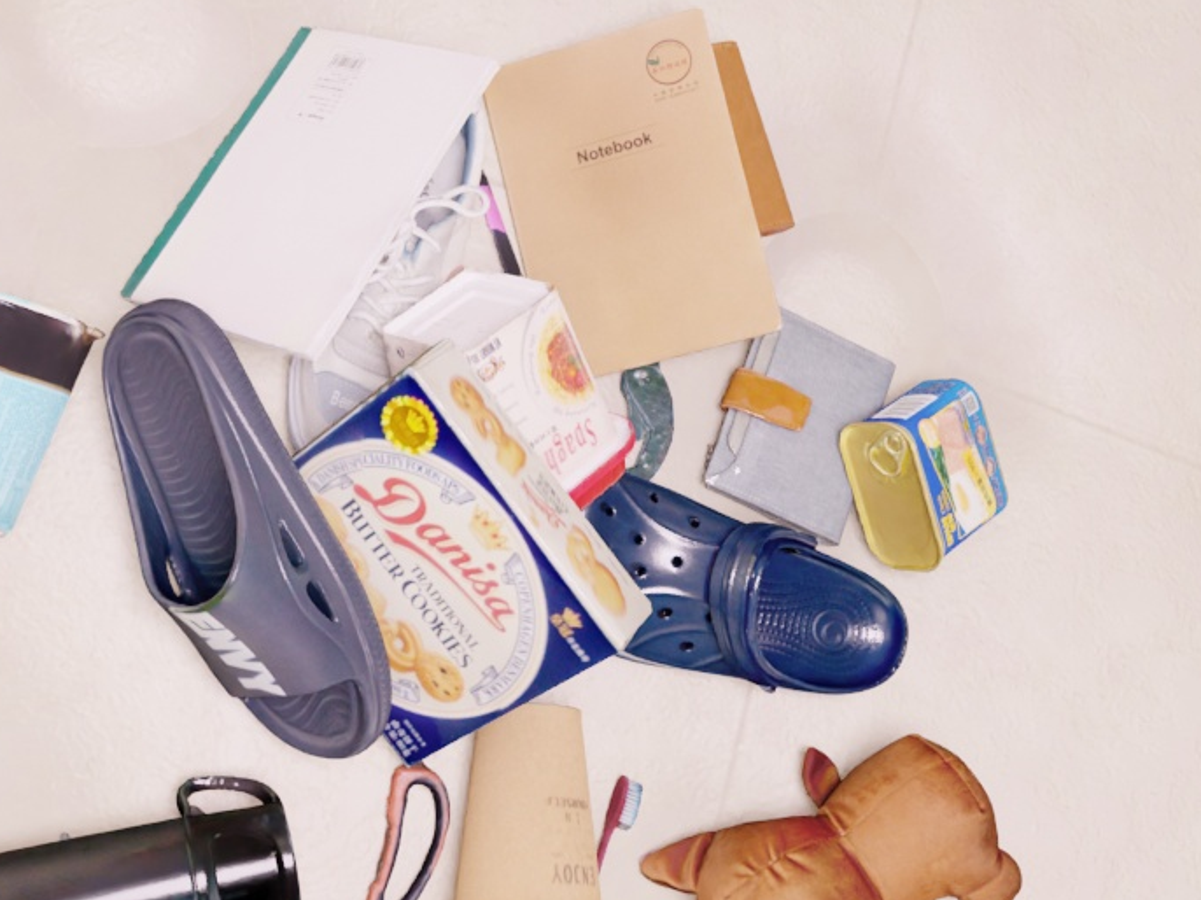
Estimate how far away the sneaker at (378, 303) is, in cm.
93.6
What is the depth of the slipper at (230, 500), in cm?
85.1
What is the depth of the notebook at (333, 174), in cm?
91.8
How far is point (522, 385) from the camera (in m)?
0.85
